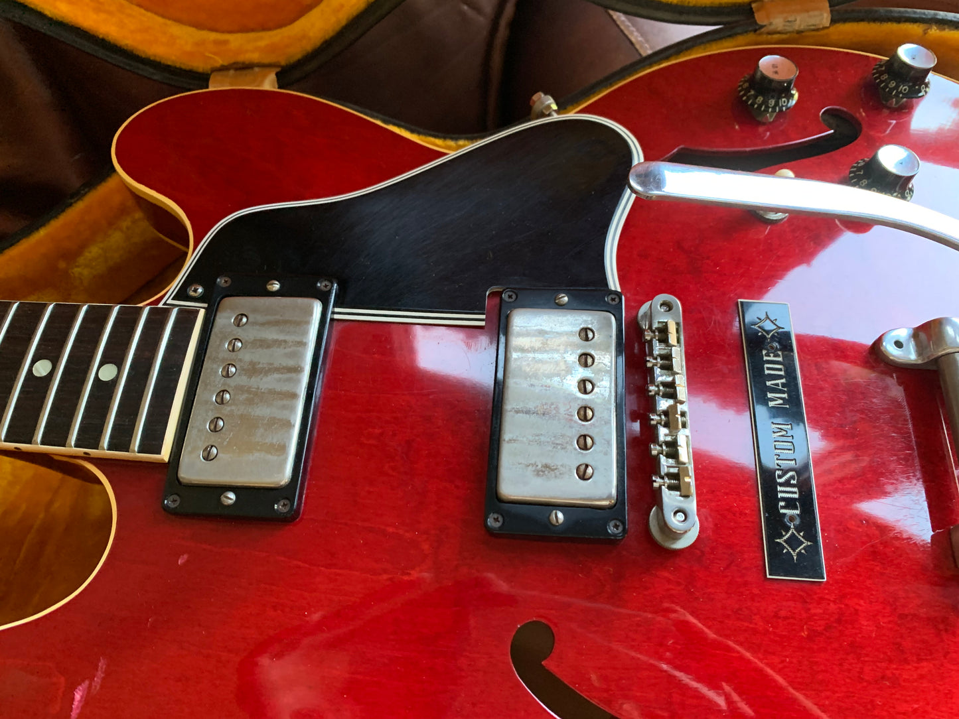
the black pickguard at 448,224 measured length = 18 cm
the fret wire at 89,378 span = 5 cm
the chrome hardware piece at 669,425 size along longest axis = 8 cm
